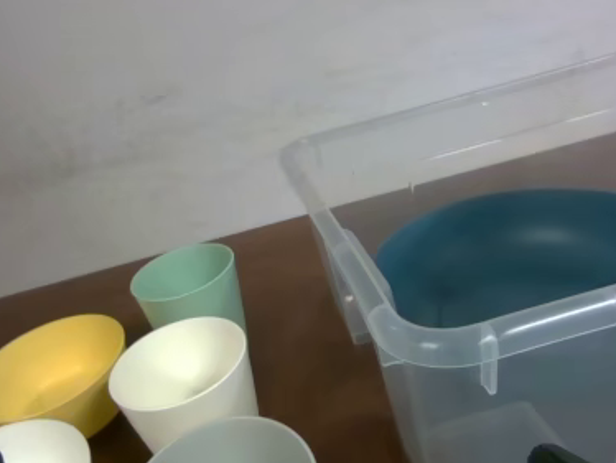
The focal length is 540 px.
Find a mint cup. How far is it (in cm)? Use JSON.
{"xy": [203, 295], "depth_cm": 34.4}
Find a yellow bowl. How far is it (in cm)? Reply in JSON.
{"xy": [38, 379], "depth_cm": 43.0}
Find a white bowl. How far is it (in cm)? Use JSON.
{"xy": [43, 445], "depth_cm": 32.7}
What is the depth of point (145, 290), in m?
0.38
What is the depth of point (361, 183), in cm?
41.5
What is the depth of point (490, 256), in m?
0.40
